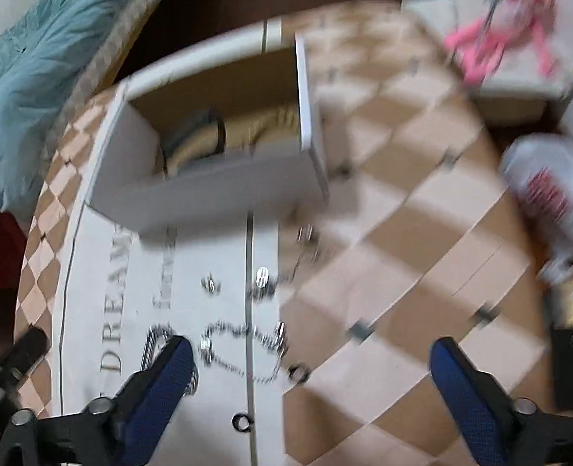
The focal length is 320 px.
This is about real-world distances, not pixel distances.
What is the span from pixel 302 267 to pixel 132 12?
1010mm

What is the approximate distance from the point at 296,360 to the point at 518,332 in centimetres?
15.0

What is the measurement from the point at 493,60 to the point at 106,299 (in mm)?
858

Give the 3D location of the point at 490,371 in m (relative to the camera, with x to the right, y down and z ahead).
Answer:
(0.128, 0.086, 0.155)

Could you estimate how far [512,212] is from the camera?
0.619ft

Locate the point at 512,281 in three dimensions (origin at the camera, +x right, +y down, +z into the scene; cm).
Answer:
(15.2, 3.1, 17.1)

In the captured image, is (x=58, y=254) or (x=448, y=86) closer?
(x=448, y=86)

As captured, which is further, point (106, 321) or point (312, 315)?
point (106, 321)

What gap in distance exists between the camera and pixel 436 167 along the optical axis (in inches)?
8.64

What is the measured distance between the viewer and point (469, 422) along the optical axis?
0.068 metres

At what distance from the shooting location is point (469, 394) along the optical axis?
71mm

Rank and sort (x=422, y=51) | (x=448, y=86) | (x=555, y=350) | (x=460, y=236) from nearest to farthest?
1. (x=460, y=236)
2. (x=448, y=86)
3. (x=422, y=51)
4. (x=555, y=350)

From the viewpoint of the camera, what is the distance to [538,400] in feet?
0.442

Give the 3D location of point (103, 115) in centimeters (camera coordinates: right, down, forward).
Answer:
(-28.1, -18.2, 40.0)

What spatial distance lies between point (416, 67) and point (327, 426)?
322mm

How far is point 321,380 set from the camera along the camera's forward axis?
0.185 m

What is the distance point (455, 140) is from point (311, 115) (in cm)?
12.5

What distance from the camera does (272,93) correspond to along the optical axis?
0.902 ft

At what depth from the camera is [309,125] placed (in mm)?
175

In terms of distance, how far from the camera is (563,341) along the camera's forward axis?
0.429 metres

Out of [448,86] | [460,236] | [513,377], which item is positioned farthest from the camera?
[448,86]

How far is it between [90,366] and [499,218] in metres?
0.370

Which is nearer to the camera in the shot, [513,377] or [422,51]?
[513,377]
